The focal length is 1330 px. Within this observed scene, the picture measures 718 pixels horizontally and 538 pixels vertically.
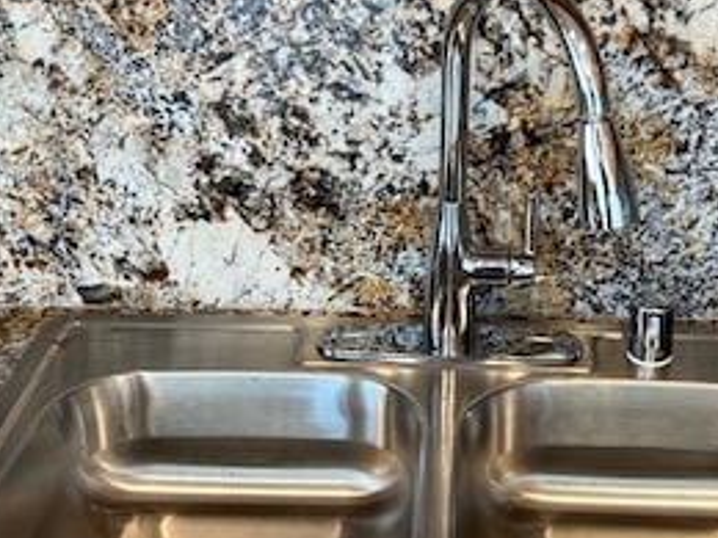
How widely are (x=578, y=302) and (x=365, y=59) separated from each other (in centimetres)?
34

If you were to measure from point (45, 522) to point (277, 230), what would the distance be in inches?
14.0

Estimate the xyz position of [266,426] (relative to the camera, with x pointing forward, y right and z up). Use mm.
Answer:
(1359, -91, -157)

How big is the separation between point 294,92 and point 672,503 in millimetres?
547

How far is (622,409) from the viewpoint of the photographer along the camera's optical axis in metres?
1.31

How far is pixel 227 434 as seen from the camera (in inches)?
54.0

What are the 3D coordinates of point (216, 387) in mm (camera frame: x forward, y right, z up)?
(1352, -140, -117)

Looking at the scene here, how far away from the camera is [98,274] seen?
55.7 inches

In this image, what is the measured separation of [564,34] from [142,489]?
0.62 metres

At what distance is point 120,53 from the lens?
1.31 meters

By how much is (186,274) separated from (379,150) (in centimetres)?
25

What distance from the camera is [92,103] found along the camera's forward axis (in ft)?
4.37

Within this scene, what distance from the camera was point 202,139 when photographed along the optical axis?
134 centimetres

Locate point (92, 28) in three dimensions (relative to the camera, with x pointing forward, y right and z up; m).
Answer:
(1.30, -0.26, 0.23)

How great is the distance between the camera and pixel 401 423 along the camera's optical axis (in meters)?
1.31

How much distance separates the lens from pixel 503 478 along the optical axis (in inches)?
51.7

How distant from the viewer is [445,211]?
1.25 metres

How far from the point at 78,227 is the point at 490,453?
0.48 meters
